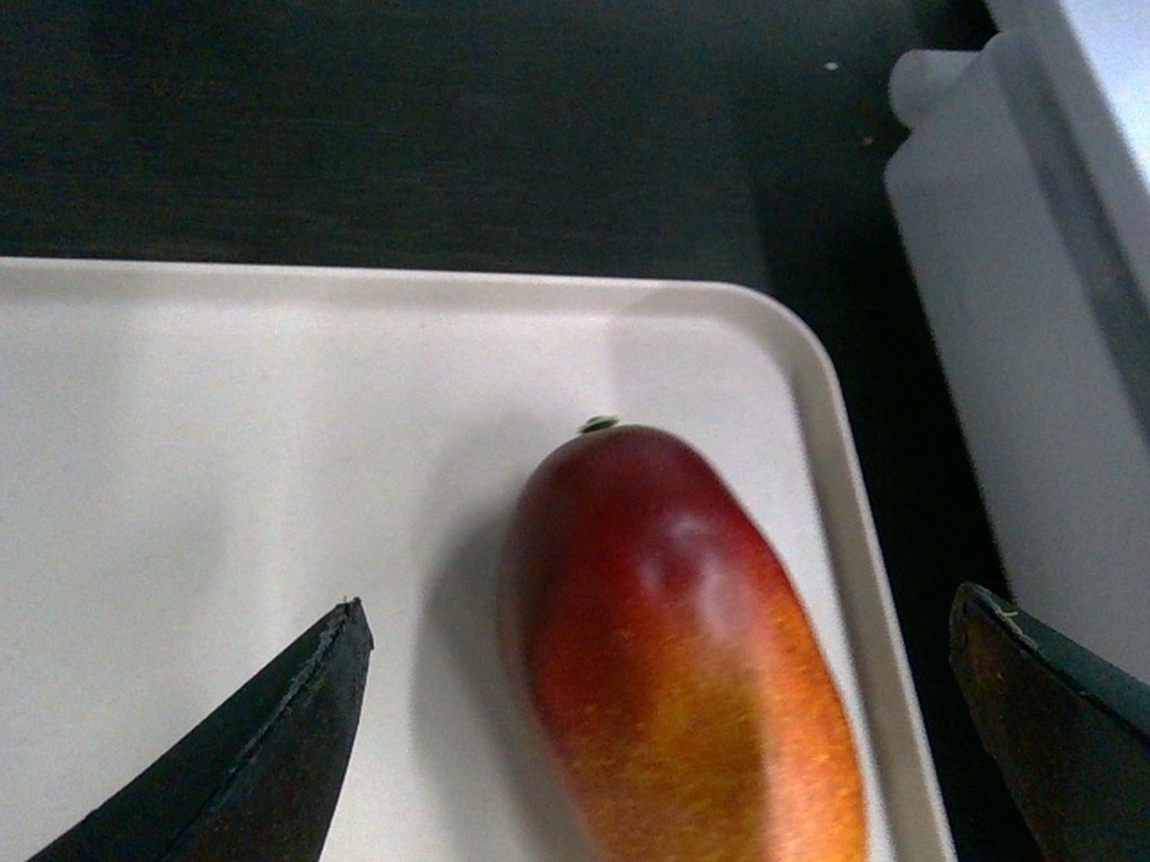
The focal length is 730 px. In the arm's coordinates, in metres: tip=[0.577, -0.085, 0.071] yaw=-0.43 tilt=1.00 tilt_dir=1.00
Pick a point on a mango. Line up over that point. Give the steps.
Mango: pixel (674, 649)
Spot straight below the gripper: (610, 649)
Gap right in the image ≈ 0.011 m
Gap up in the image ≈ 0.000 m
Image right, in the arm's axes = (cos(yaw), sin(yaw)) = (cos(-0.43), sin(-0.43)) = (0.909, -0.417)
Image up, in the arm's axes = (-sin(yaw), cos(yaw)) = (0.417, 0.909)
Move = gap right × image right + gap up × image up = 0.011 × (0.909, -0.417) + 0.000 × (0.417, 0.909) = (0.010, -0.005) m
New position = tip + move = (0.577, -0.085) + (0.010, -0.005) = (0.587, -0.090) m
Distance to move = √(0.010² + (-0.005)²) = 0.011 m
Already lined up (within 0.02 m)? 0.011 < 0.02, so yes
